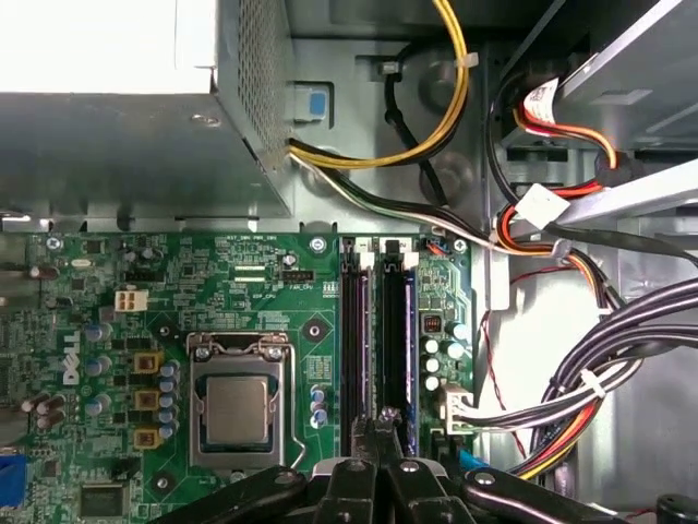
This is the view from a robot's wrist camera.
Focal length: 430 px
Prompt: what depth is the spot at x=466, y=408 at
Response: 7.5 in

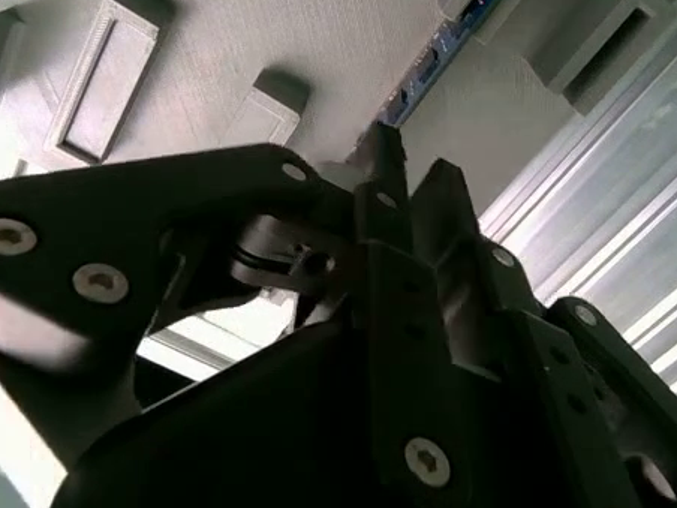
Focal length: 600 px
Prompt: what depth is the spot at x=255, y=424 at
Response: 2.8 in

